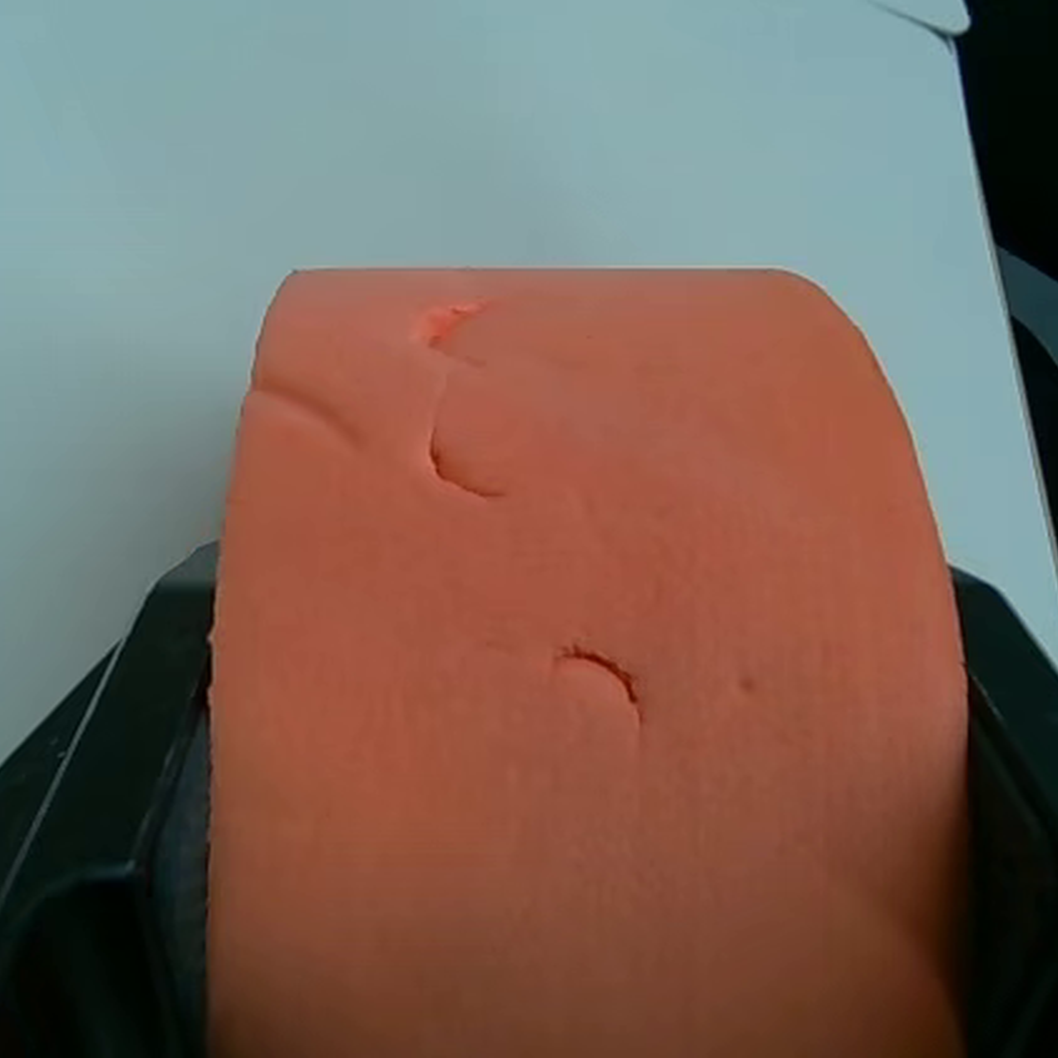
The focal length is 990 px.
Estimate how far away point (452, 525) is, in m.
0.067
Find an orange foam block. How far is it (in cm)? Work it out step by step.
Pixel: (585, 607)
Opposite edges: (214, 664), (963, 664)
Apparent size = 963 - 214 = 749 px
True size ~ 4.9 cm
Distance = focal length * true size / apparent size = 990 * 4.9 / 749 = 6.5 cm
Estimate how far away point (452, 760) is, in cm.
6.1
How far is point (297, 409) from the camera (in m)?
0.072
